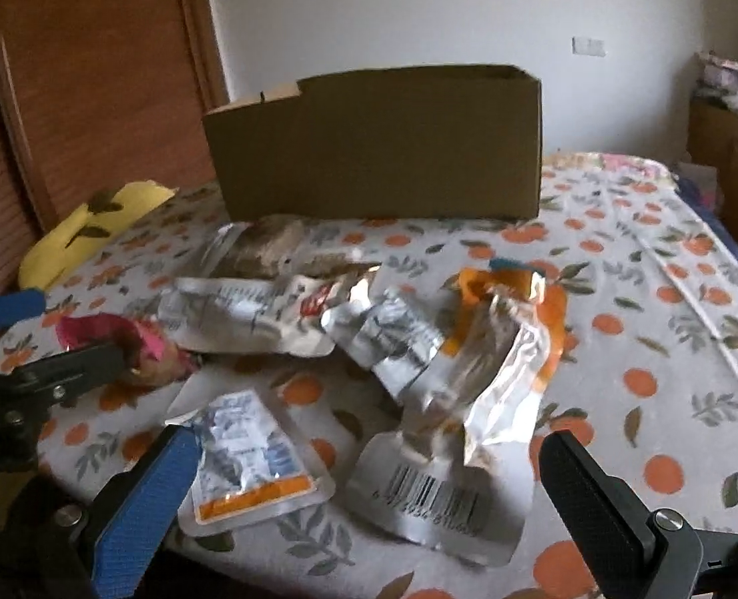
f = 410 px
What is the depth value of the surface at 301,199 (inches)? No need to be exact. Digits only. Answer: 15
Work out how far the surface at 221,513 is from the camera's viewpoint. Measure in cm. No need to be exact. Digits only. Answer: 14
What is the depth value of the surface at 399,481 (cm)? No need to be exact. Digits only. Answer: 14
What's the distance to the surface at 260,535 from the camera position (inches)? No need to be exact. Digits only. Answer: 5
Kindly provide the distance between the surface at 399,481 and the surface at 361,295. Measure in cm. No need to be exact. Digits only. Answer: 12
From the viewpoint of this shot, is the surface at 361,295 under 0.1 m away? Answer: No.
